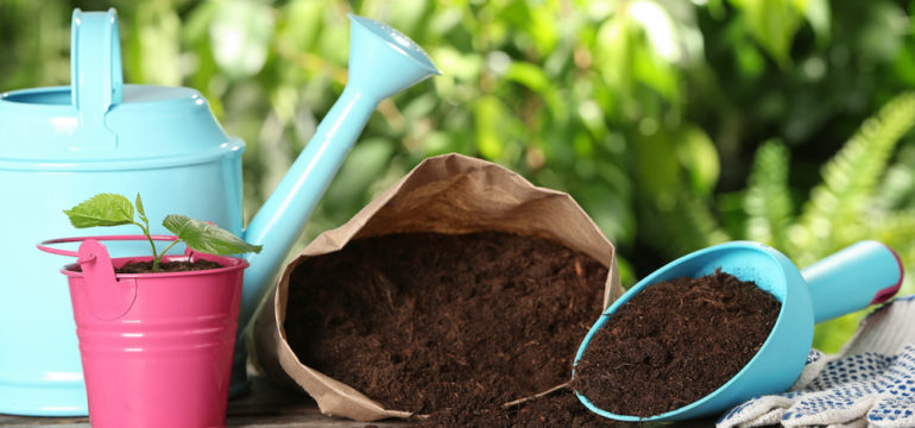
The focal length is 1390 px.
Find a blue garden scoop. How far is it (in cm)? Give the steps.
Location: (794, 316)
Opposite edges: (575, 392), (898, 259)
Span in pixels = sqrt((898 - 575)^2 + (392 - 259)^2) = 349 px
True span ≈ 19.3 cm
Depth = focal length * true span / span in pixels = 1390 * 19.3 / 349 = 76.9 cm
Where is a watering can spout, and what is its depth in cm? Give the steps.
Location: (329, 145)
Opposite edges: (239, 326), (398, 33)
Span in pixels = sqrt((398 - 239)^2 + (326 - 33)^2) = 333 px
True span ≈ 18.8 cm
Depth = focal length * true span / span in pixels = 1390 * 18.8 / 333 = 78.5 cm
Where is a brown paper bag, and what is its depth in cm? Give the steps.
Location: (429, 212)
Opposite edges: (258, 354), (554, 190)
Span in pixels = sqrt((554 - 258)^2 + (354 - 190)^2) = 338 px
True span ≈ 19.0 cm
Depth = focal length * true span / span in pixels = 1390 * 19.0 / 338 = 78.1 cm
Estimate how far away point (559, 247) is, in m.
0.81
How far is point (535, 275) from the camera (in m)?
0.79
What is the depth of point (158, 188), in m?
0.75
